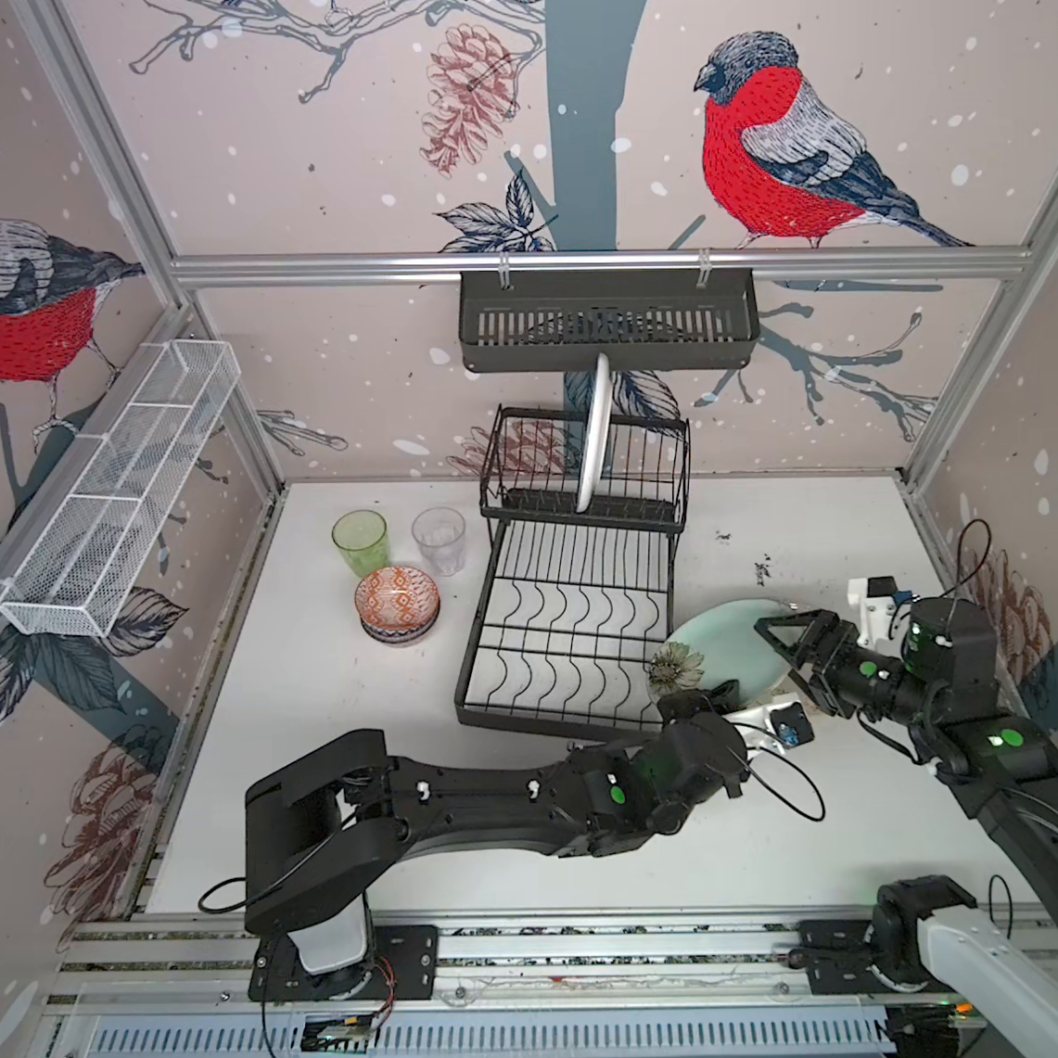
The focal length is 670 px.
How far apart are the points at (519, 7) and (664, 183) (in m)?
0.263
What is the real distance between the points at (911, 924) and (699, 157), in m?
0.906
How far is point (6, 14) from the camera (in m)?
0.702
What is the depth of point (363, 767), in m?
0.455
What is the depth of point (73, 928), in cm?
77.2
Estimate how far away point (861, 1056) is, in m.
0.700
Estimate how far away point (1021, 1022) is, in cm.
52.3
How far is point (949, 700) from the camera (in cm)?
57.1
